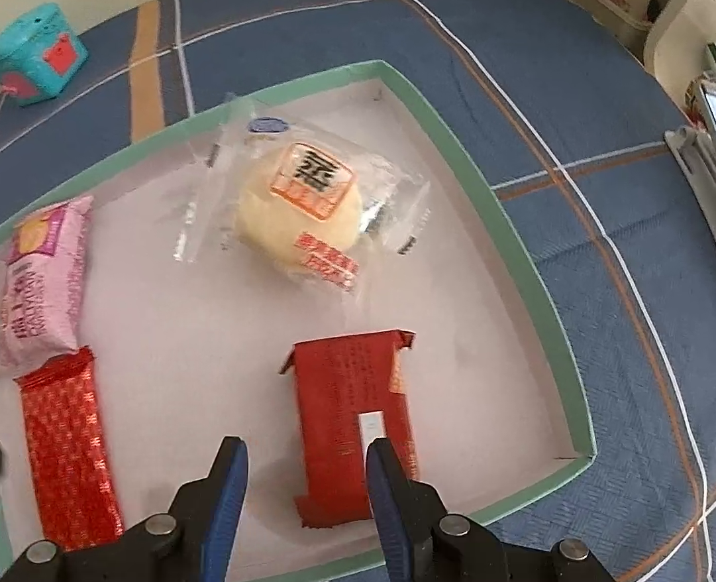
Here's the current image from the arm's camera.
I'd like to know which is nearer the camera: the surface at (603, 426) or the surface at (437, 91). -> surface at (603, 426)
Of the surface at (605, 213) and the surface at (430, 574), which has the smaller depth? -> surface at (430, 574)
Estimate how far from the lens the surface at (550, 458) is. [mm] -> 154
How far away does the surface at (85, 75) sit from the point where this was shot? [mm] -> 282
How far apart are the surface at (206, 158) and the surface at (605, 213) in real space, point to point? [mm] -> 233
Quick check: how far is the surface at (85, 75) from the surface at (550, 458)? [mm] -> 456
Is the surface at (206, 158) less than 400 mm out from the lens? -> Yes.
